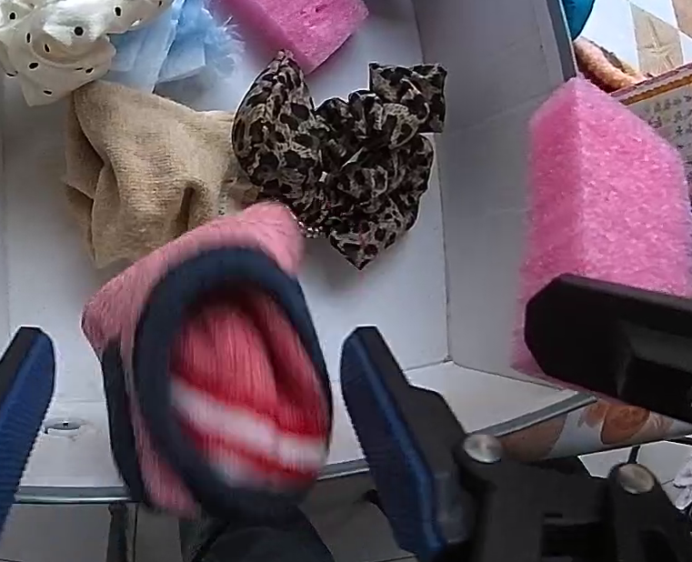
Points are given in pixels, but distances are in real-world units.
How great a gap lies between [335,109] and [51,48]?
0.360 feet

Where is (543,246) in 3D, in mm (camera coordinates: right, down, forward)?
(43, -6, 115)

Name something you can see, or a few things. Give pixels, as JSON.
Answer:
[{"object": "pink knit sock", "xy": [220, 368]}]

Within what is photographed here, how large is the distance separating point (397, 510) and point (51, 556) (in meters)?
0.838

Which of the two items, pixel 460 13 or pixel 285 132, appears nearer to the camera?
pixel 285 132

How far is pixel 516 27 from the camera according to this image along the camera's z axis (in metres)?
0.201

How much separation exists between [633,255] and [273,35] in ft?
0.562

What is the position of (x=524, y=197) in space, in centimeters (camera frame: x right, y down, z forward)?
(7.2, -3.0, 21.4)

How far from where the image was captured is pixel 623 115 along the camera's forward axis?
12.9cm

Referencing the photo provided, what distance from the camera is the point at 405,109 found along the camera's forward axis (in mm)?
202

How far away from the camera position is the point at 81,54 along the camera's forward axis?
13.2 centimetres

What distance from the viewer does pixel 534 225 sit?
0.393 ft

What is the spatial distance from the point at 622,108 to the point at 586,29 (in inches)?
9.35

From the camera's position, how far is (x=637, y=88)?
213mm

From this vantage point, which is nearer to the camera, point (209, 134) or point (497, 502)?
point (497, 502)

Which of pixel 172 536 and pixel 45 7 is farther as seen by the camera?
pixel 172 536

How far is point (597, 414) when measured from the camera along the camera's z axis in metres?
0.316

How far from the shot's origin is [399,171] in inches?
8.71
